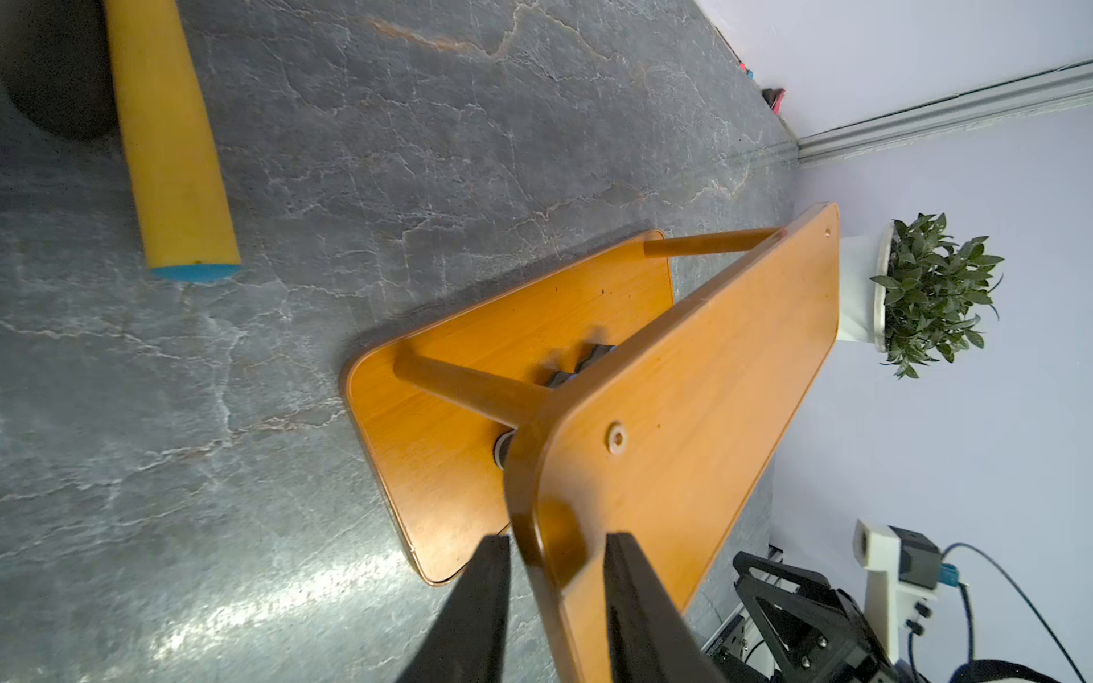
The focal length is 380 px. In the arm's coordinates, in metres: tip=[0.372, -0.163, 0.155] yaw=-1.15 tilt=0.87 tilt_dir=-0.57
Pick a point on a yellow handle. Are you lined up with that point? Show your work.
Yellow handle: pixel (180, 197)
Where the gripper would land, going straight down: (551, 554)
Gap right in the image ≈ -0.062 m
Gap up in the image ≈ 0.094 m
Image right, in the arm's axes = (cos(yaw), sin(yaw)) = (cos(-1.15), sin(-1.15)) = (0.408, -0.913)
Image up, in the arm's axes = (-sin(yaw), cos(yaw)) = (0.913, 0.408)
Move = gap right · image right + gap up · image up = -0.062 · (0.408, -0.913) + 0.094 · (0.913, 0.408) = (0.061, 0.095) m
Target = tip + move = (0.372, -0.163) + (0.061, 0.095) = (0.433, -0.068) m
Distance to move = √(0.061² + 0.095²) = 0.113 m
Lined up (within 0.02 m)? 0.113 ≥ 0.02, so no
